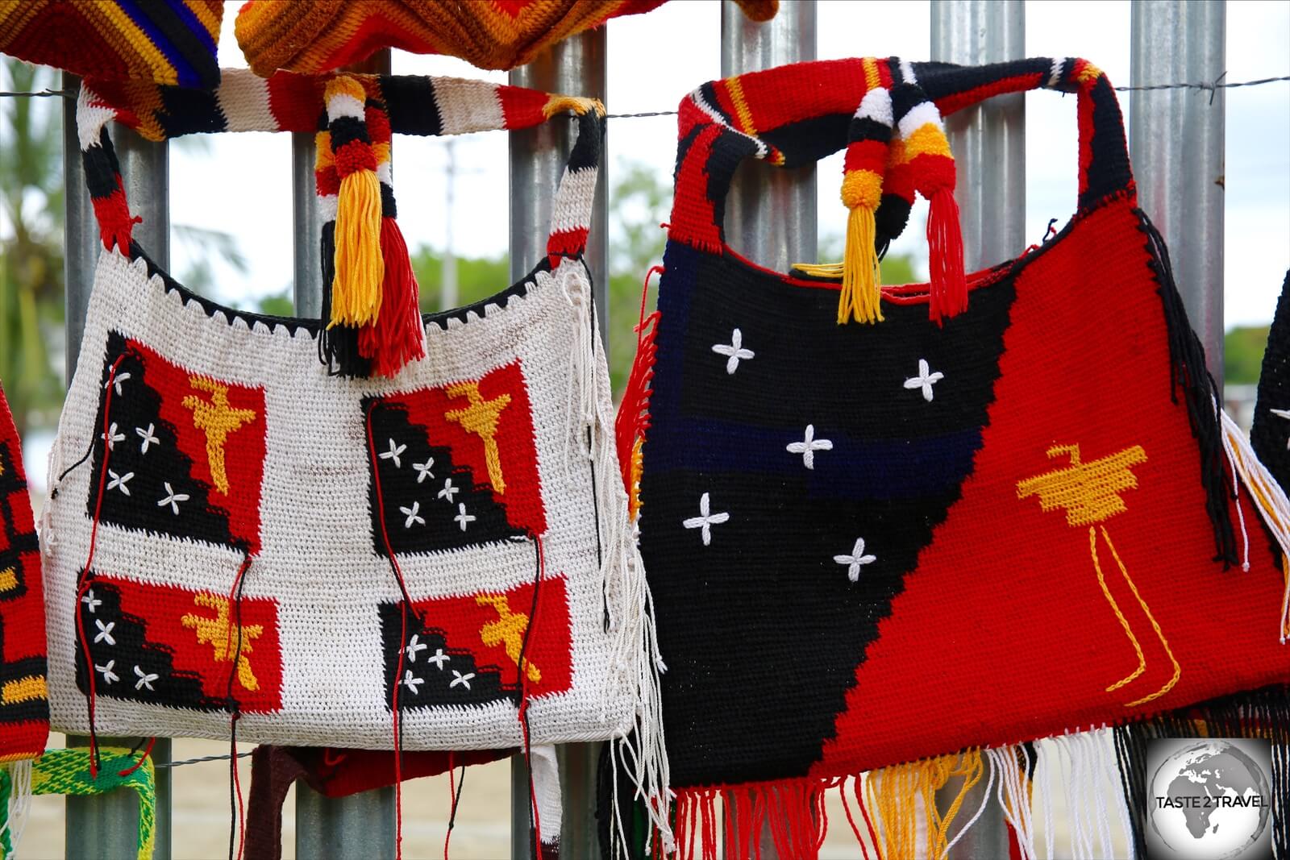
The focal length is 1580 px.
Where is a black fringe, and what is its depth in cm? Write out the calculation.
Location: (1193, 395)
Edges: (1139, 209), (1235, 562)
Size in the image = √((1235 − 1139)² + (562 − 209)²) = 366 px
Physical size ≈ 23.1 cm
Distance from the camera = focal length × physical size ÷ size in the image = 1580 × 23.1 ÷ 366 = 99.7 cm
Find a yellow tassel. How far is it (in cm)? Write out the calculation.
Location: (358, 251)
Edges: (354, 326), (361, 170)
Size in the image = √((361 − 354)² + (326 − 170)²) = 156 px
Physical size ≈ 9.7 cm
Distance from the camera = focal length × physical size ÷ size in the image = 1580 × 9.7 ÷ 156 = 98.2 cm
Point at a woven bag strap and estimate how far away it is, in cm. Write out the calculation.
Location: (305, 115)
Edges: (76, 122), (599, 135)
Size in the image = √((599 − 76)² + (135 − 122)²) = 523 px
Physical size ≈ 33.9 cm
Distance from the camera = focal length × physical size ÷ size in the image = 1580 × 33.9 ÷ 523 = 102.4 cm
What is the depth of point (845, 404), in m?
1.037
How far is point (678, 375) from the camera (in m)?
1.019
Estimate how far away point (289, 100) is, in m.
1.029
